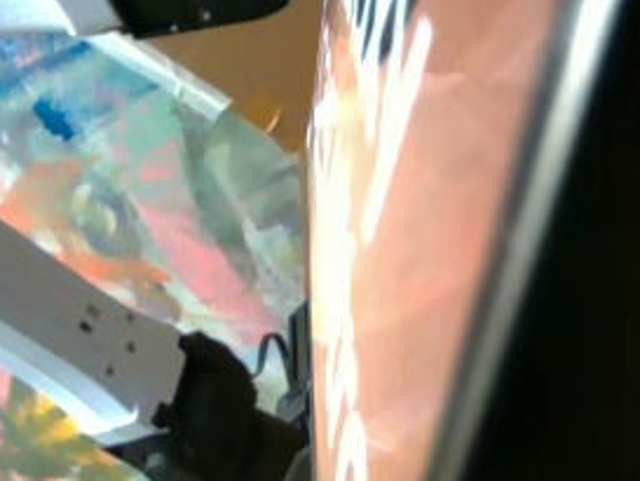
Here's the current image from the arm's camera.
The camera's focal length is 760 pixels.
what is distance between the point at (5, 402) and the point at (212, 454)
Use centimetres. 99.3
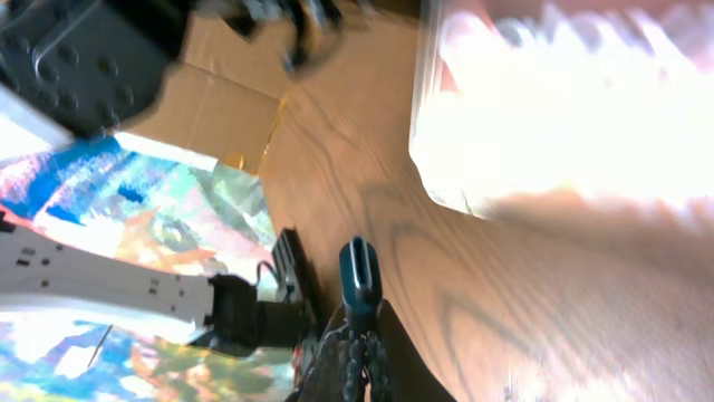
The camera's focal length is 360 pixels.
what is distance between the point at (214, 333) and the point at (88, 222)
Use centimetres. 72.7
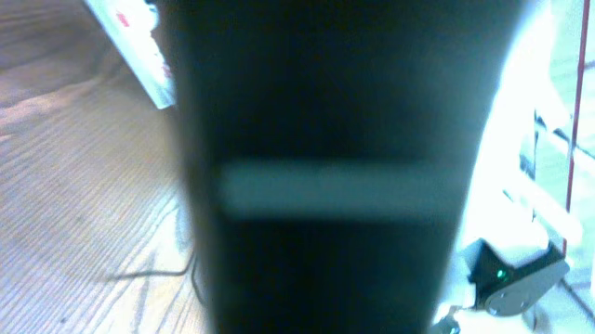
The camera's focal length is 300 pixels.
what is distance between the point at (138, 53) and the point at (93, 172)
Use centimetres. 18.7
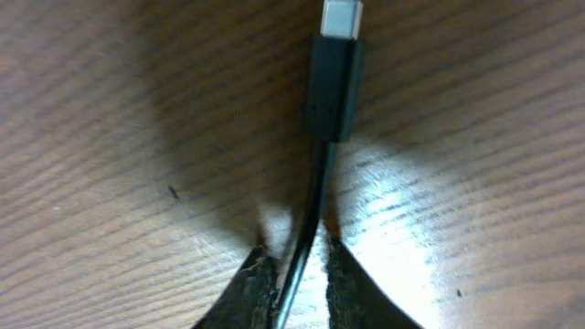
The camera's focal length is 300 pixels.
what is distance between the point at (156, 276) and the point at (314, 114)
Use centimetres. 7.7
